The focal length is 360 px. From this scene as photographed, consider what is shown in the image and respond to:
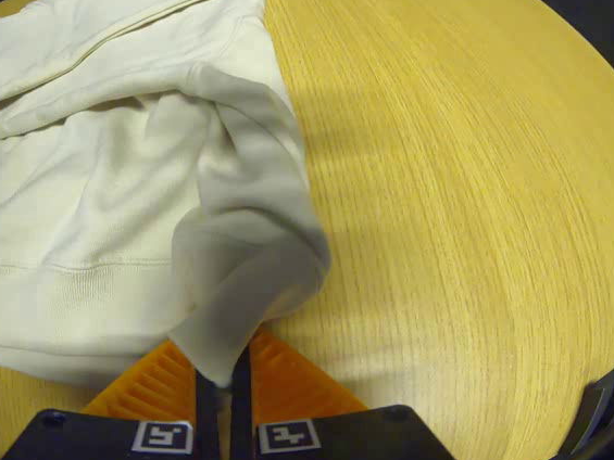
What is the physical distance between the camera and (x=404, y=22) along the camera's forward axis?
248mm

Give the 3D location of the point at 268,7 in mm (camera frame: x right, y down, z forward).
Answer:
(-21, -226, 255)

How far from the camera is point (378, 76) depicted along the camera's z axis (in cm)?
21.7

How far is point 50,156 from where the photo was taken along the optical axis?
169mm

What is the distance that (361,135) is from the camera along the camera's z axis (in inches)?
7.74

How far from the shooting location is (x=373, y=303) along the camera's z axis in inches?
6.26

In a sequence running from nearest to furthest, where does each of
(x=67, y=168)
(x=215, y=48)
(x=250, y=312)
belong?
(x=250, y=312)
(x=67, y=168)
(x=215, y=48)

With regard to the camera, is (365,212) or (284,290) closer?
(284,290)

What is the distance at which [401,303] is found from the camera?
0.522ft

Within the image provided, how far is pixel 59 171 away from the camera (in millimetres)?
159

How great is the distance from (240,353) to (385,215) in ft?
0.336

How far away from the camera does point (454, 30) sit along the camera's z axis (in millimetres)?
246

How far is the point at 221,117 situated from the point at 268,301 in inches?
4.17

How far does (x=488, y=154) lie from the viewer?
19.4cm

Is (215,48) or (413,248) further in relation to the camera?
(215,48)

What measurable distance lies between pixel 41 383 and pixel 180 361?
9.6 centimetres

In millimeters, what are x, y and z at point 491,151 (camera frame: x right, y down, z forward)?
(120, -49, 195)

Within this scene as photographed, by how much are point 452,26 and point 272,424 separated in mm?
341

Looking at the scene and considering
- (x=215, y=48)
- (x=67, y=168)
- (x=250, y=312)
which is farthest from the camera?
(x=215, y=48)

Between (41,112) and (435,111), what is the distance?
0.264 m

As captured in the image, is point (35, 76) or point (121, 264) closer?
point (121, 264)

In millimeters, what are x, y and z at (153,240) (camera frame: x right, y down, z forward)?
(-72, 7, 155)

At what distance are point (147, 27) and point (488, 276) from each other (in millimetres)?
309
